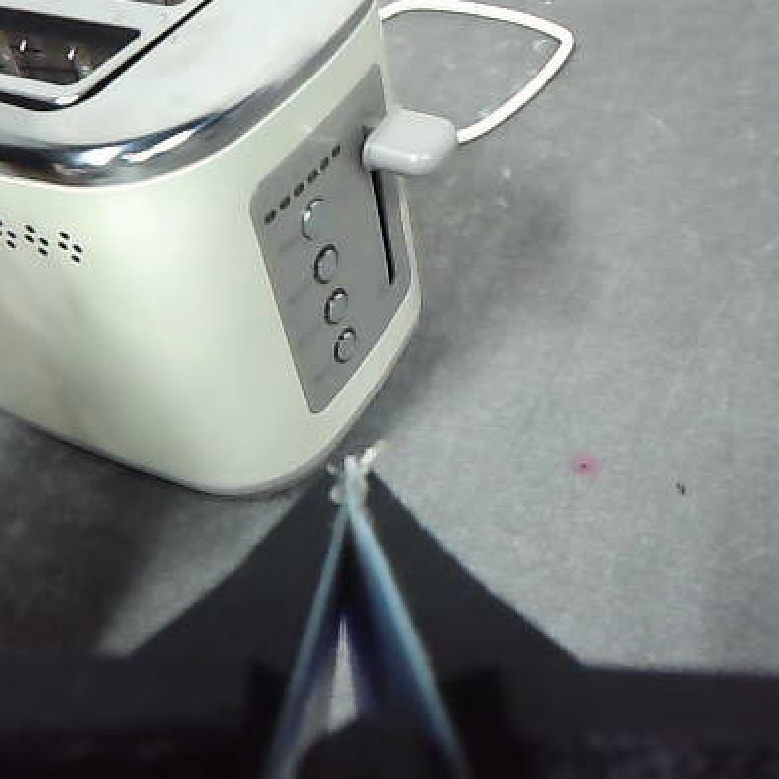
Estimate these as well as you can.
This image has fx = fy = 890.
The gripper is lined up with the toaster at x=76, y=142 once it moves 7.8cm to the left and 2.7cm up.
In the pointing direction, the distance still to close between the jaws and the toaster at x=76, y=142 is 13.1cm.
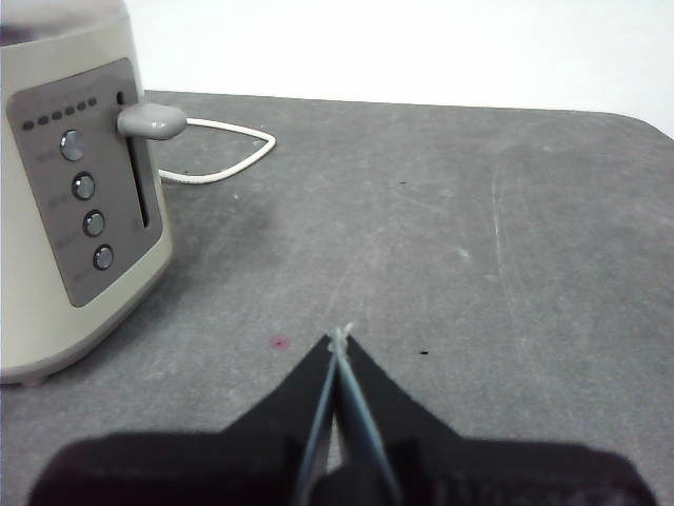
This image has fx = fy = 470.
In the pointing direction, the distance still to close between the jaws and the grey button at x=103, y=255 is 11.9cm.
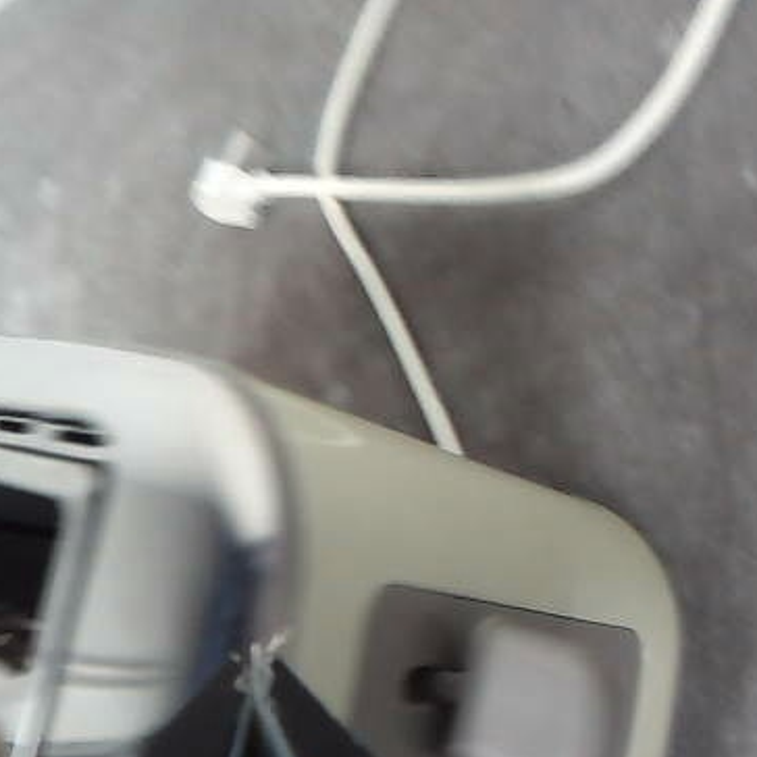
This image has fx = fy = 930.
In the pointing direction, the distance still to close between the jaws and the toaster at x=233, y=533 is 2.5cm.
